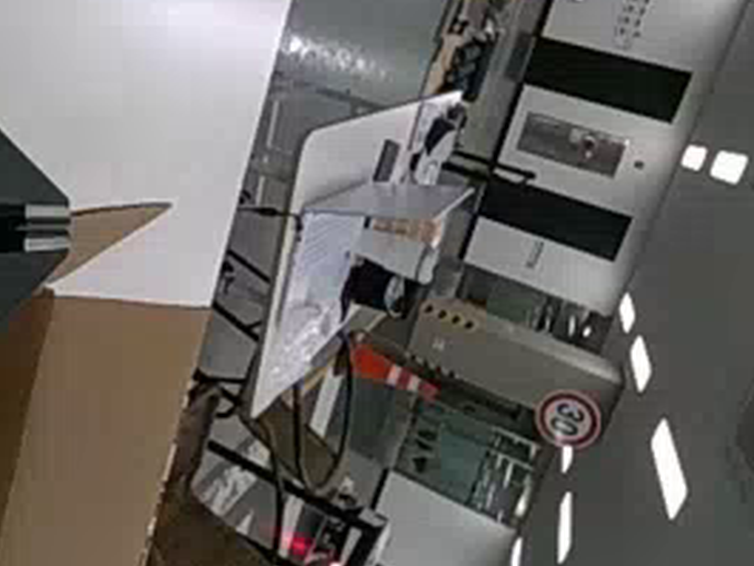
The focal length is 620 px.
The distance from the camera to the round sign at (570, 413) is 4.600 m.
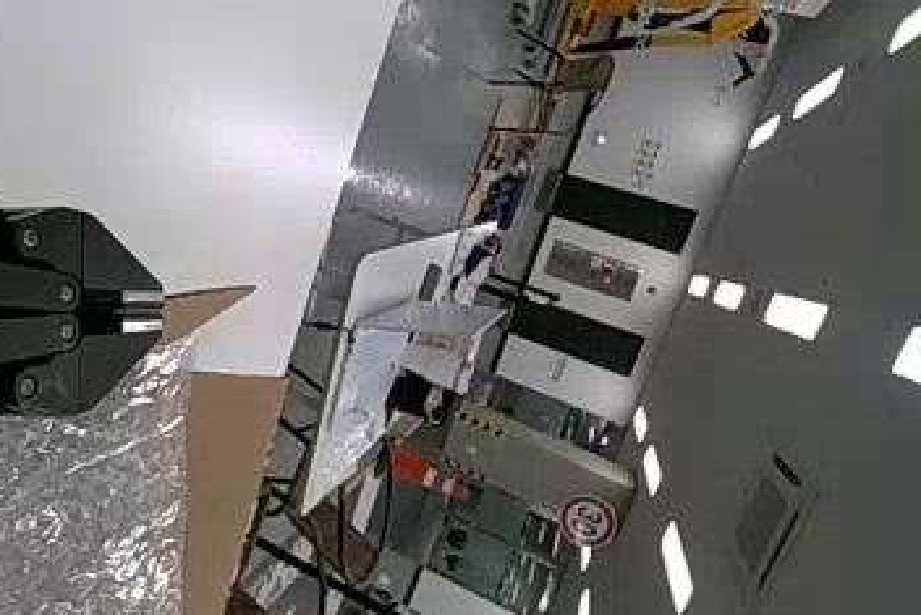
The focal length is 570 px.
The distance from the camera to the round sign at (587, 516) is 4.645 m.
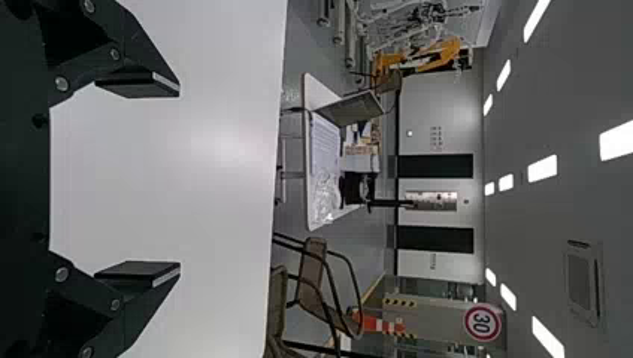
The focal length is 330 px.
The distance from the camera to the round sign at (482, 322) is 4.219 m.
